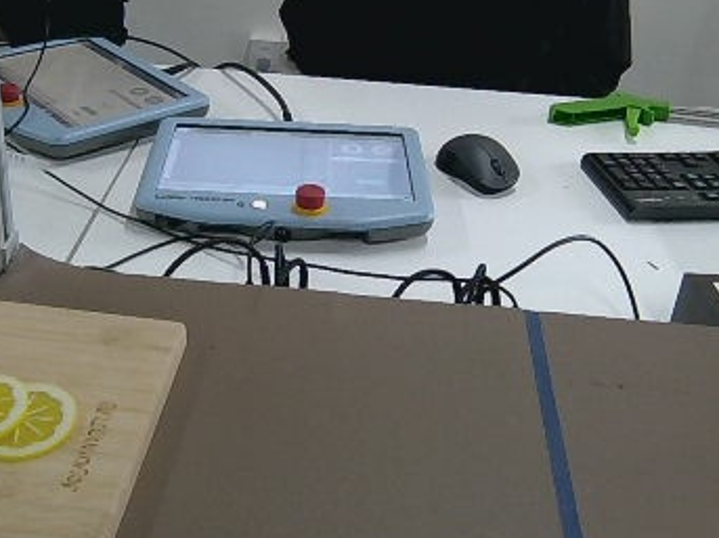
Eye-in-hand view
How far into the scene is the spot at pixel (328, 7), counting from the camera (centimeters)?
158.5 cm

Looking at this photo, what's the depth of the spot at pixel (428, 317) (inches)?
26.7 in

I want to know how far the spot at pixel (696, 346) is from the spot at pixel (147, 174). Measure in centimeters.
56.4 cm

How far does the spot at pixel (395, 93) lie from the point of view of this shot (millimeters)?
1303 mm

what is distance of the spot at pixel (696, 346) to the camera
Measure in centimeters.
67.9 cm

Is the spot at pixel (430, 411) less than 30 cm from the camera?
no

